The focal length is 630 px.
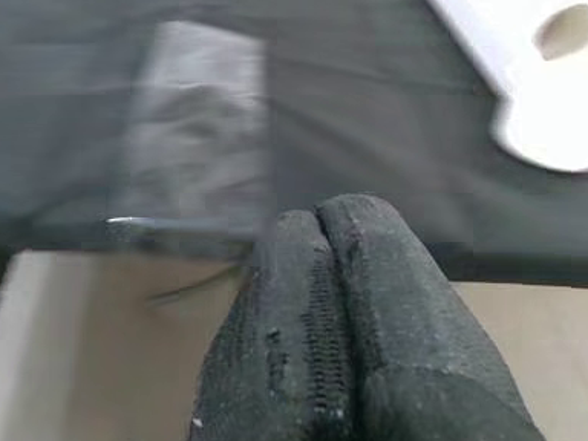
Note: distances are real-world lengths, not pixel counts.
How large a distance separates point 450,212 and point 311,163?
7.6cm

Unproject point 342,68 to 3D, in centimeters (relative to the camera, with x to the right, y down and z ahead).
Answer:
(3.3, -10.6, 43.0)

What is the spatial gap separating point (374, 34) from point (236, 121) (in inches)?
7.29

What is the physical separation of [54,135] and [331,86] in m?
0.177

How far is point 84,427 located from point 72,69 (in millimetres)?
704

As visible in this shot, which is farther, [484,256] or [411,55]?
[411,55]

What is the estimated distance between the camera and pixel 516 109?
36.8 centimetres

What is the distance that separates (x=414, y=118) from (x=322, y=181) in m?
0.096

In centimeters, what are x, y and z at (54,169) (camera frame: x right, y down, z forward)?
(-11.6, -2.5, 30.0)

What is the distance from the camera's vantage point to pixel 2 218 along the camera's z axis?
0.903 feet

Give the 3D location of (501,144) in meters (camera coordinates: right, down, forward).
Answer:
(0.122, -0.045, 0.368)

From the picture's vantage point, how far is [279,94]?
388 millimetres

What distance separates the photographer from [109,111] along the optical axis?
346mm

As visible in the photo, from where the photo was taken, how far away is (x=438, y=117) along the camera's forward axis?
1.277 ft

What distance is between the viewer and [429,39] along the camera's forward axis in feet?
1.595

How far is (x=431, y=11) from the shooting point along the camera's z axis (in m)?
0.542

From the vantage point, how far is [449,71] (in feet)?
1.445

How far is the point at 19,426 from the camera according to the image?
92.9cm

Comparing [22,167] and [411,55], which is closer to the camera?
[22,167]

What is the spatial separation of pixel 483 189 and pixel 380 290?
27.9 centimetres
